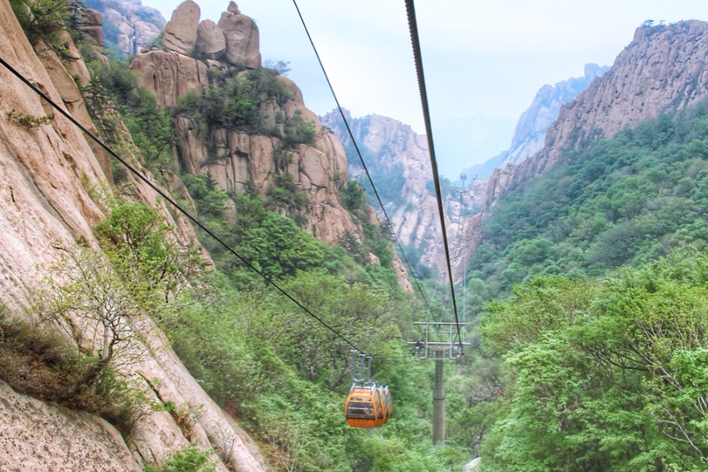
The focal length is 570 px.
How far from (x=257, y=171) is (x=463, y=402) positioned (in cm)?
2254

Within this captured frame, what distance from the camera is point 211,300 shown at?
71.5 feet

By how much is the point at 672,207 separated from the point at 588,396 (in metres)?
45.7

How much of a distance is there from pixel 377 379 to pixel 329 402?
7.30 m

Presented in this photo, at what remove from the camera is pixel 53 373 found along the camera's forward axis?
8208 millimetres

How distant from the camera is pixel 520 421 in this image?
53.4ft

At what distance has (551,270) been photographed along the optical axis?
187ft

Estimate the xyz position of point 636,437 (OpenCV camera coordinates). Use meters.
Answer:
(6.99, 4.97, 13.98)

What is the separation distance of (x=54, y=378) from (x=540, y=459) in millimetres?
13188

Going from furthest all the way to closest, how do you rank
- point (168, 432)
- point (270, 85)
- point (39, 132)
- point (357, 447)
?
point (270, 85)
point (357, 447)
point (39, 132)
point (168, 432)

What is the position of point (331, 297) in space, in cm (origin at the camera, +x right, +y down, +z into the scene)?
(-114, 309, 2909)

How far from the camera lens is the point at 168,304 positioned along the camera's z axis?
367 inches

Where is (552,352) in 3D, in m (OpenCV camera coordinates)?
(5.52, 3.22, 15.73)

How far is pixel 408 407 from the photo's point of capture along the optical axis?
2938cm

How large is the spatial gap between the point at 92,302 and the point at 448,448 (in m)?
16.1

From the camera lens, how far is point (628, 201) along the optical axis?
61.6 metres

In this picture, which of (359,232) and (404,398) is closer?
(404,398)

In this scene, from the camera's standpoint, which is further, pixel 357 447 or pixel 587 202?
pixel 587 202

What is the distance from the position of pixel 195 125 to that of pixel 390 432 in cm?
2669

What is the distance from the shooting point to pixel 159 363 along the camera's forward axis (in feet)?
40.7

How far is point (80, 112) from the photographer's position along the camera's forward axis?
1980 centimetres

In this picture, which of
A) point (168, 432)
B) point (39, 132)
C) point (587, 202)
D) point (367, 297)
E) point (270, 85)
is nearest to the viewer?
point (168, 432)

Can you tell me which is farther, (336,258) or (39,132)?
(336,258)
